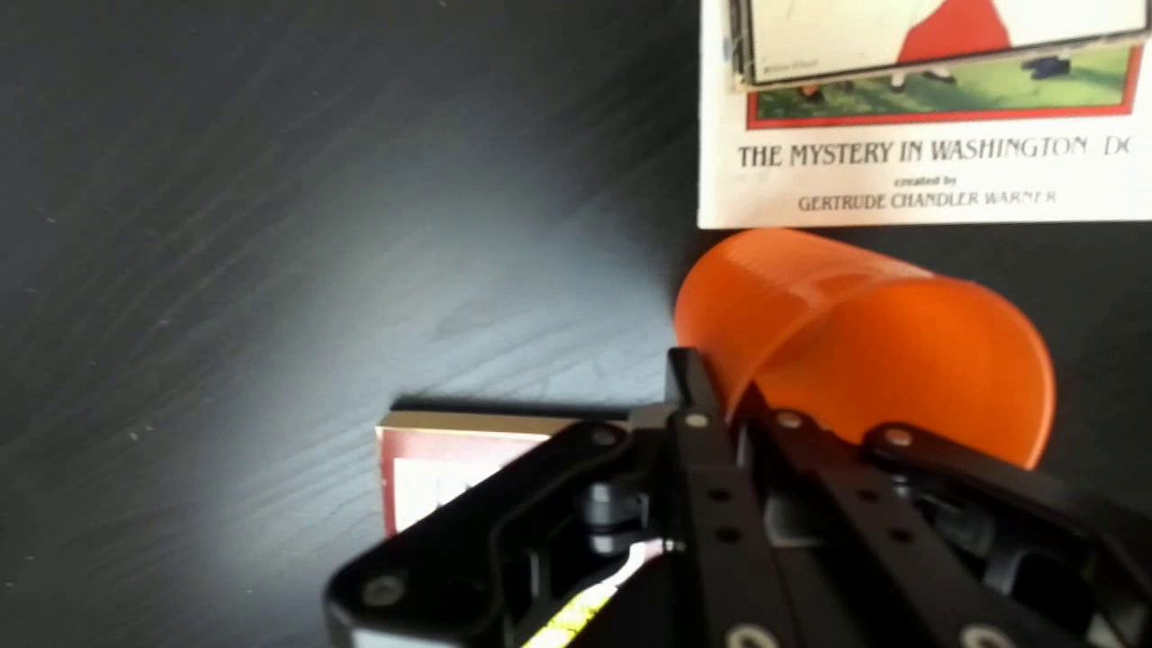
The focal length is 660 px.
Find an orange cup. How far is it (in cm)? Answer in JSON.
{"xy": [877, 342], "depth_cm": 21.1}
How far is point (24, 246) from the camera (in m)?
0.23
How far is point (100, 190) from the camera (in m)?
0.23
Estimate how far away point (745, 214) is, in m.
0.22
